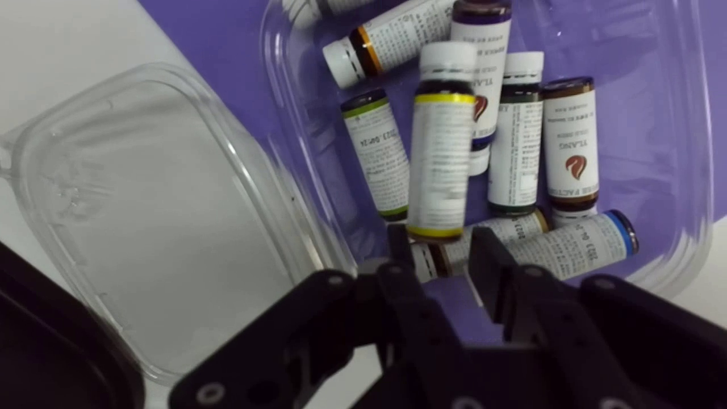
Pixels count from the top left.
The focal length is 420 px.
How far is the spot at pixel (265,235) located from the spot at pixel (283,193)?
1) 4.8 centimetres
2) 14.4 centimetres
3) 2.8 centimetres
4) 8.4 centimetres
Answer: 3
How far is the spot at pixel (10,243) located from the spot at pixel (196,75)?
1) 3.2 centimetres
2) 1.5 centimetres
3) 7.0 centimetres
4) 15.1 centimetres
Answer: 4
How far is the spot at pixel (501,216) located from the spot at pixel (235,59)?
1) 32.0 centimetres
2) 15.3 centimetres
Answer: 2
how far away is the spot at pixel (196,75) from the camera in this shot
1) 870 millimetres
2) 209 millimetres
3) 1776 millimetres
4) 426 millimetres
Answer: 2
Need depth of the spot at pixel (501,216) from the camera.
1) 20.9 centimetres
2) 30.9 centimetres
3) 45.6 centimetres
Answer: 1
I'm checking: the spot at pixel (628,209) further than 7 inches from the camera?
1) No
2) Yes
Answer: 2
